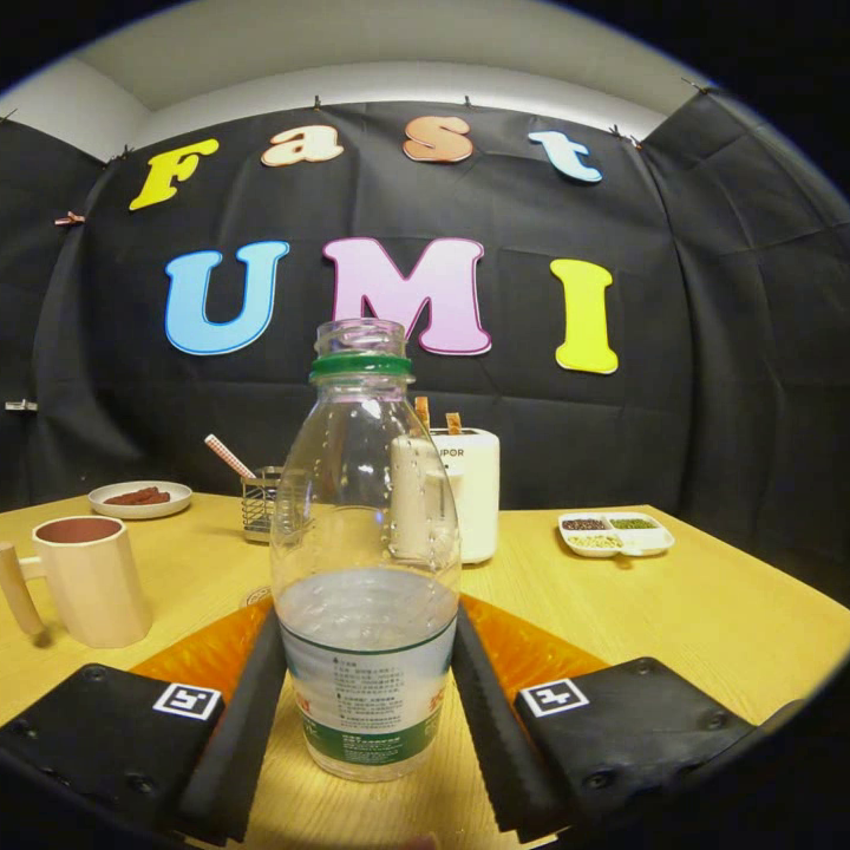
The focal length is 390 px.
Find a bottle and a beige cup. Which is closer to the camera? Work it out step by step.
Bottle: pixel (363, 517), depth: about 10.3 cm
Beige cup: pixel (84, 564), depth: about 19.4 cm
Compare the depths: 10.3 < 19.4
Closer: bottle
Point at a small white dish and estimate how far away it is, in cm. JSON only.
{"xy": [126, 511], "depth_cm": 54.0}
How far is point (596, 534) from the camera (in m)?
0.421
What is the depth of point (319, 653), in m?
0.099
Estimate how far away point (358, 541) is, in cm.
10.2
